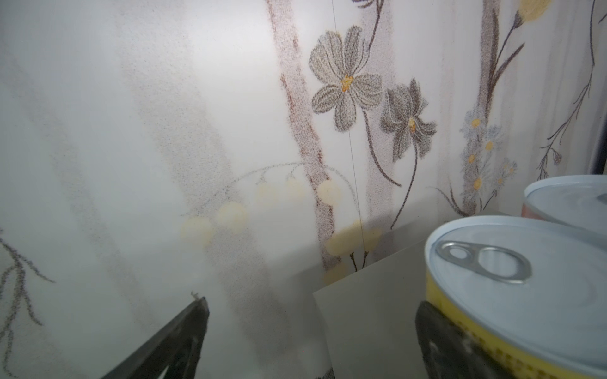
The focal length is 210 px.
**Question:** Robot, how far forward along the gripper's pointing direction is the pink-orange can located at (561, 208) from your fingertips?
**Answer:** 31 mm in the pointing direction.

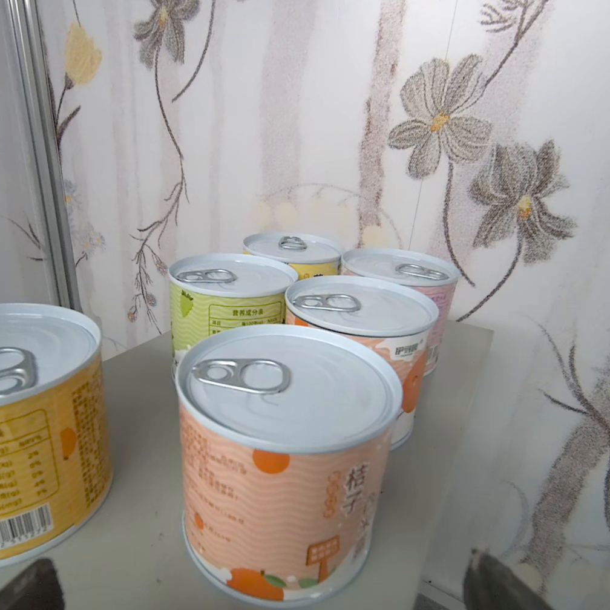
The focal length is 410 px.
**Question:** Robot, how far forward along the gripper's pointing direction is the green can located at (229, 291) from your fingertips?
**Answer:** 141 mm in the pointing direction.

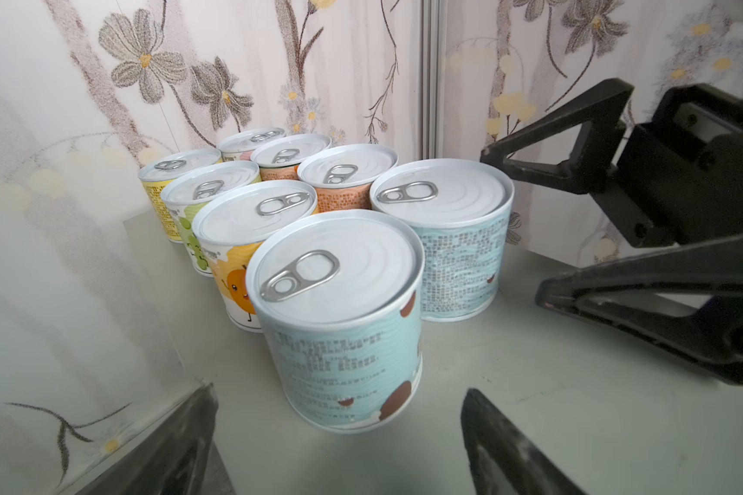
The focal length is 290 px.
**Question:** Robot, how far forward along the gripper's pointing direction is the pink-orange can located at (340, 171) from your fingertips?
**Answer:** 142 mm in the pointing direction.

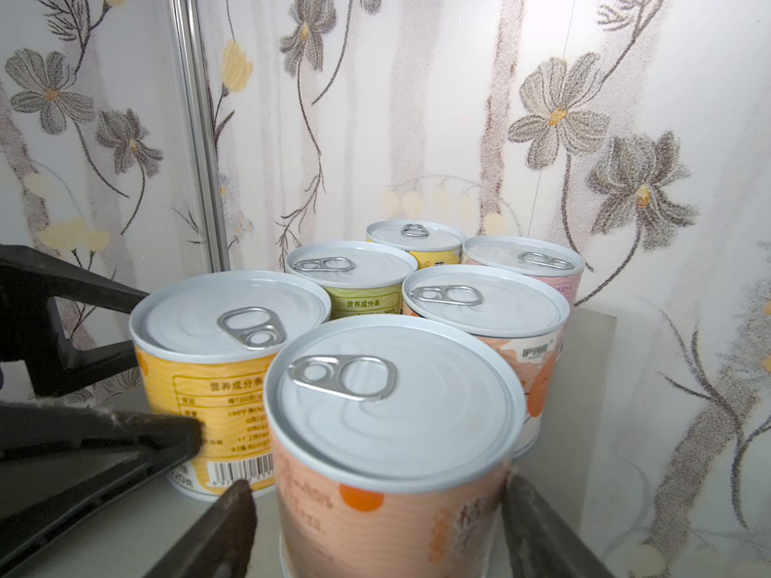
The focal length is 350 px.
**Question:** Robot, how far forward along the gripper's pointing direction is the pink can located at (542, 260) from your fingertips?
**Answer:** 145 mm in the pointing direction.

